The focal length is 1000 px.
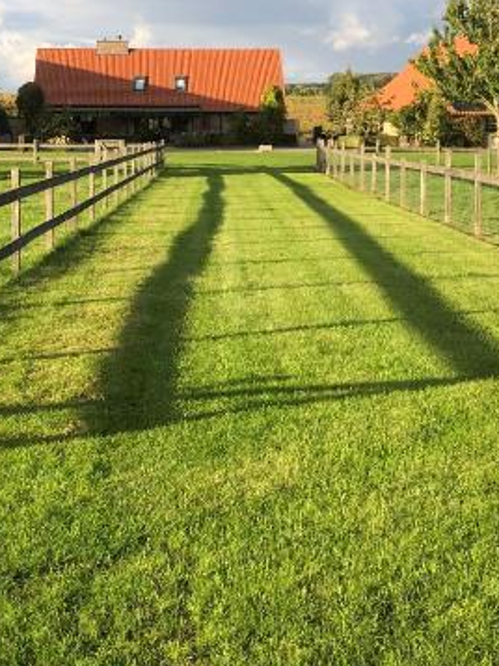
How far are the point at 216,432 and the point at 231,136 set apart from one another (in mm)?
62148

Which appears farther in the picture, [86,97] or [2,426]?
[86,97]

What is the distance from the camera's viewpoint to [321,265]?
1192 centimetres

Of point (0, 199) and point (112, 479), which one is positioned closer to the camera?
point (112, 479)

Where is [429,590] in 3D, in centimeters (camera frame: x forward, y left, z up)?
(388, -65, -93)

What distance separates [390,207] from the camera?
21010 mm

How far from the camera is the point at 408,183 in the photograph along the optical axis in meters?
29.7

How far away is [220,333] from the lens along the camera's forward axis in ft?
26.6

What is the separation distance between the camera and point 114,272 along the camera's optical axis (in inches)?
442

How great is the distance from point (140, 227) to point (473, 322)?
8.59 m

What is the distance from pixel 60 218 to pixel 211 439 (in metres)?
8.24

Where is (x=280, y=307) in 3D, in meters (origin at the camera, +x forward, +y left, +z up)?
(9.20, -0.27, 0.24)

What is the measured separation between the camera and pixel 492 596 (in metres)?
3.84

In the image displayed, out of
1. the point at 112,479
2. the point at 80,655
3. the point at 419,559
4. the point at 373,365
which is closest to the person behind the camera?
the point at 80,655

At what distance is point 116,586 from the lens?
3.83 meters

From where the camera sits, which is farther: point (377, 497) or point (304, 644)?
point (377, 497)

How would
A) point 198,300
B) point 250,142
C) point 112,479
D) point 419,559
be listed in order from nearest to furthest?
point 419,559, point 112,479, point 198,300, point 250,142

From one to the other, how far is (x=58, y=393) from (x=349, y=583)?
2918mm

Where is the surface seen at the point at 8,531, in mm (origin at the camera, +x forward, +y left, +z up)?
(4289, 1013, -820)

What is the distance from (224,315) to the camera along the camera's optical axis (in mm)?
8859

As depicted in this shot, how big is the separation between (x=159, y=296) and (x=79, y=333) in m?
1.82

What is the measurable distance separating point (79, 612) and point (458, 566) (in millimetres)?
1468

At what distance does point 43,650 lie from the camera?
339 centimetres
